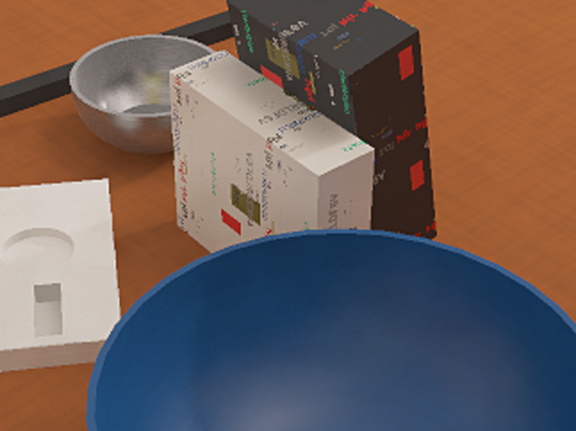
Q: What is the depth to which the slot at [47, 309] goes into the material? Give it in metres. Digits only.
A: 0.01
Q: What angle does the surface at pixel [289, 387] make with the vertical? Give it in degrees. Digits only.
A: 54
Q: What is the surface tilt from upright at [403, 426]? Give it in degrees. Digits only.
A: 77
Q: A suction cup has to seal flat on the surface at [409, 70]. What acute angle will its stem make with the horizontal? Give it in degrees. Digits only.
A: 0
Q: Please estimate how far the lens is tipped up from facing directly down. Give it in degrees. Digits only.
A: 53
